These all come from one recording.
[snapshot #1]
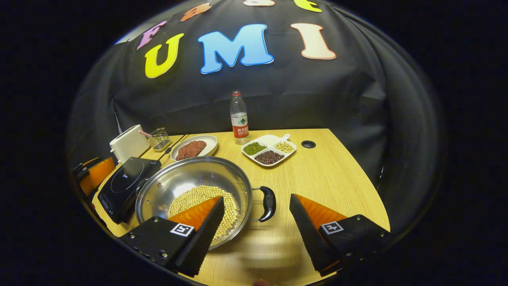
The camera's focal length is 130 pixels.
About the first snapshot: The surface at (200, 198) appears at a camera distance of 26 cm.
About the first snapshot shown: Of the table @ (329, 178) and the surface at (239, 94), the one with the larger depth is the surface at (239, 94).
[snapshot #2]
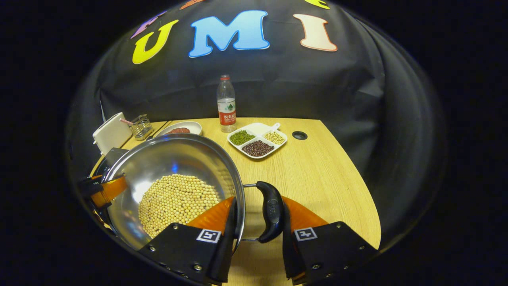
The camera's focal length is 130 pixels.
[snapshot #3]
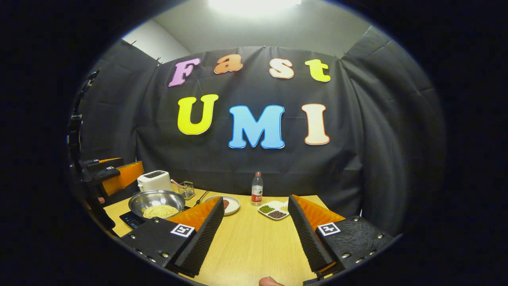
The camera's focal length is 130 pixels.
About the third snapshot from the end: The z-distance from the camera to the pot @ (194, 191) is 28 cm.
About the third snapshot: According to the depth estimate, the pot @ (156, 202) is 41 cm from the camera.
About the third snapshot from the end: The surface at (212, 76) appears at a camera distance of 49 cm.
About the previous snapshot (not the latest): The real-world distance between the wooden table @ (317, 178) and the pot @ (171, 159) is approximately 33 cm.
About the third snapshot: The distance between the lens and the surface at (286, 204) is 61 cm.
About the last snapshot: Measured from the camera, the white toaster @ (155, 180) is 51 cm away.
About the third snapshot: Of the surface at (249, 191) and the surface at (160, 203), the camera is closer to the surface at (160, 203).
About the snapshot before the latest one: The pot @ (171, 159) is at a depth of 22 cm.
